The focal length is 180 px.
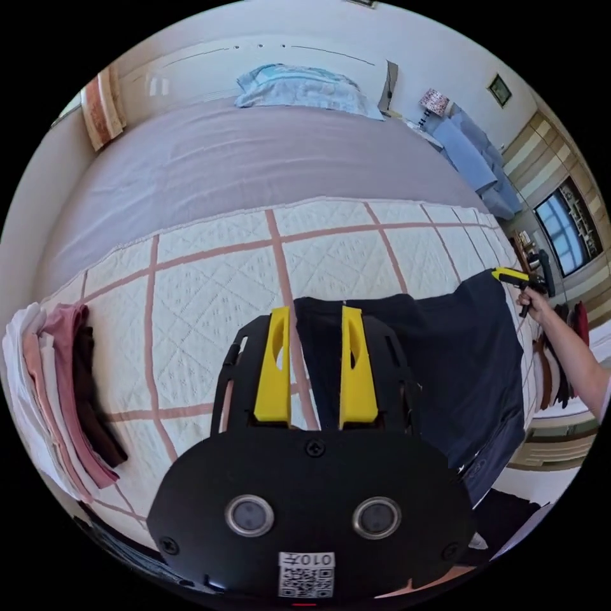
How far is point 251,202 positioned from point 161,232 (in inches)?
5.70

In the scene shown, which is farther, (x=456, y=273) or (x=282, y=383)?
(x=456, y=273)

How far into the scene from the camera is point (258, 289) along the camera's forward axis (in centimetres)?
19.8

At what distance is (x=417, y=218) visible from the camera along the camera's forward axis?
0.271 meters

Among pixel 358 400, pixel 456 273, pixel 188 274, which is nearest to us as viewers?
pixel 358 400

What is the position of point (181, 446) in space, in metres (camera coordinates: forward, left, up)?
(0.138, 0.147, -0.158)

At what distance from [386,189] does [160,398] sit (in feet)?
1.616

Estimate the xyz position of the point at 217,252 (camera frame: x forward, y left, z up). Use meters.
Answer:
(0.204, 0.114, 0.074)

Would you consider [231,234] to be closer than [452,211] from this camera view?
Yes

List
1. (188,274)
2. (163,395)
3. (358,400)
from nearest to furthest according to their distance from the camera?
(358,400), (163,395), (188,274)

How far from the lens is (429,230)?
0.268 meters

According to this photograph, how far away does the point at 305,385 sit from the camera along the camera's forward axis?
18.2 cm

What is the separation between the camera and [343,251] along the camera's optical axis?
0.736 feet

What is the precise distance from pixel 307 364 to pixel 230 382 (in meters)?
0.122

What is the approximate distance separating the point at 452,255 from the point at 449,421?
288mm

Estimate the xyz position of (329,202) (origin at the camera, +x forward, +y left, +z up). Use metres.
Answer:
(0.246, -0.035, 0.170)

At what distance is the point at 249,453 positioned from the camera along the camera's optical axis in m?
0.044

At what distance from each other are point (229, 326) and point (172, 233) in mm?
173

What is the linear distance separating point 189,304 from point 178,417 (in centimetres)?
13.4

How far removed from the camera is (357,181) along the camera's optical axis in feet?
0.902

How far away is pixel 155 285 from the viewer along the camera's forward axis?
18.4 cm

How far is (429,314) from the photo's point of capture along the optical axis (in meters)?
0.219

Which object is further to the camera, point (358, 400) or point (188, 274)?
point (188, 274)
